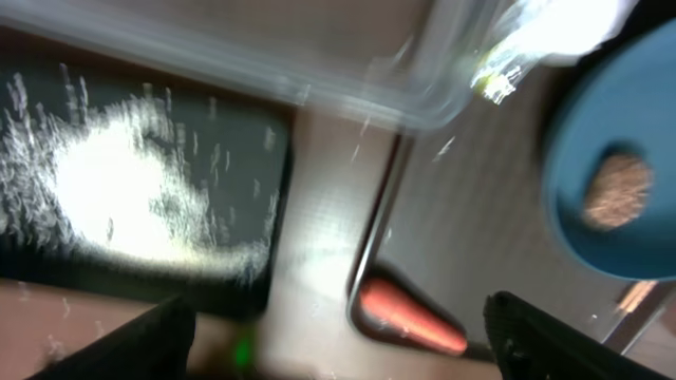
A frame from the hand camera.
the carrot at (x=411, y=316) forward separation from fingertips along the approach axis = 16.8 cm
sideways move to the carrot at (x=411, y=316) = right 6.7 cm
